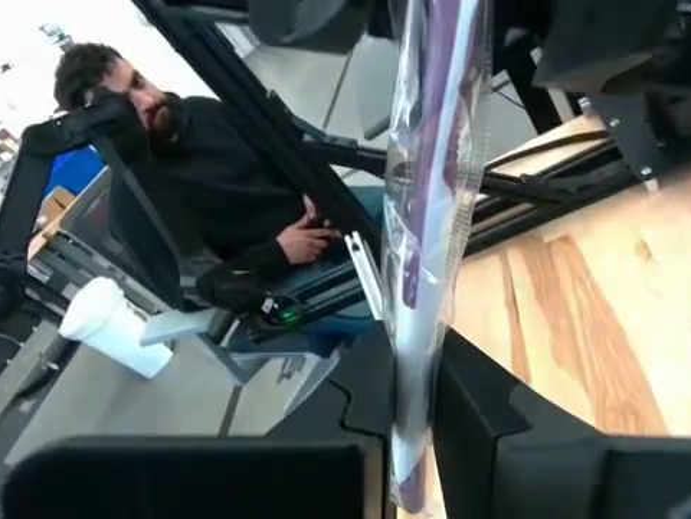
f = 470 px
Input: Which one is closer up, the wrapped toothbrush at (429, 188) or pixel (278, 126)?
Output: wrapped toothbrush at (429, 188)
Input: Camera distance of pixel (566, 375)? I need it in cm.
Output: 40.0
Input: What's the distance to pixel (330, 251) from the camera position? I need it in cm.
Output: 121.5
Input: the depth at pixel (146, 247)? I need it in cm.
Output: 110.5
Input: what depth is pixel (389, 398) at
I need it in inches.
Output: 2.7
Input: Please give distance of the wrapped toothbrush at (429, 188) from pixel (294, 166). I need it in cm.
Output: 45.4
